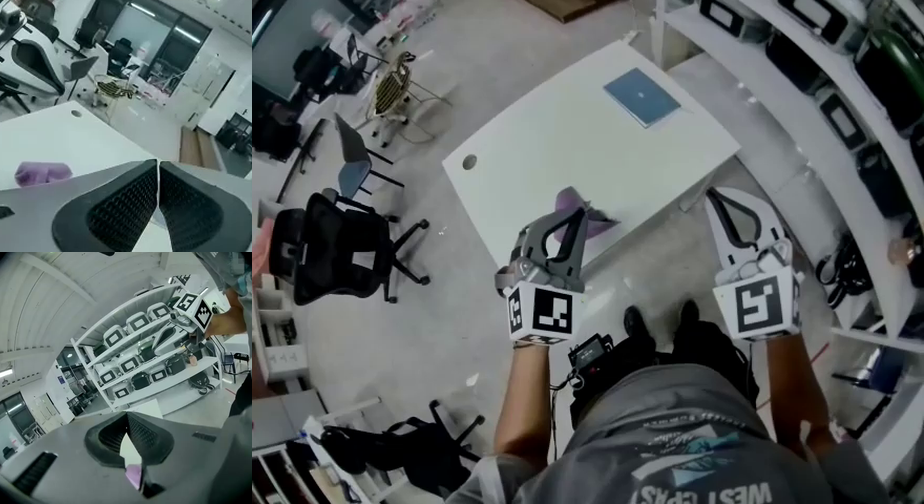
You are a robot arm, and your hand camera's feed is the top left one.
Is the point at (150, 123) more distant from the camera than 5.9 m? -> No
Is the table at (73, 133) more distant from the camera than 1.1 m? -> No
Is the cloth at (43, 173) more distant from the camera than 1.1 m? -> No
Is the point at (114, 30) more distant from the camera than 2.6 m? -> Yes
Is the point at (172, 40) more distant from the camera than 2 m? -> Yes
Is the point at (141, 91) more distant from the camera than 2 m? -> Yes
